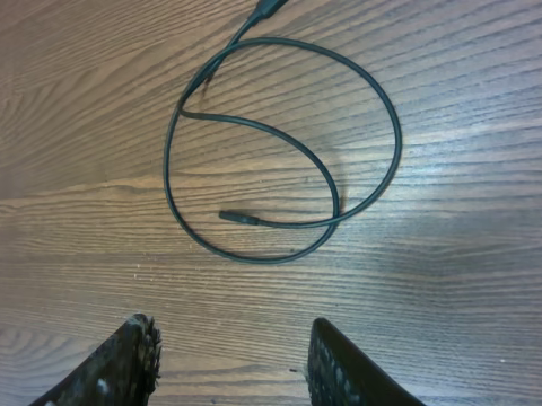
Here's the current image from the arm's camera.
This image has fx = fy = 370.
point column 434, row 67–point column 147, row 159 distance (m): 0.243
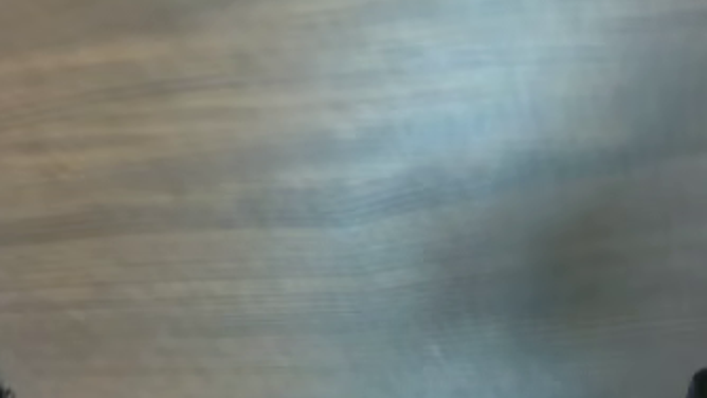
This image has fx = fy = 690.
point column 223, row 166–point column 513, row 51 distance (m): 0.124
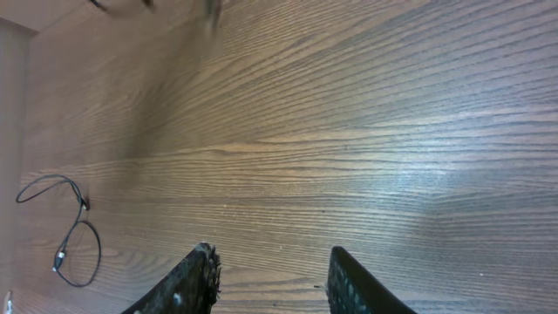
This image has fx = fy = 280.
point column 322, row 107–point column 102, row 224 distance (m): 0.474
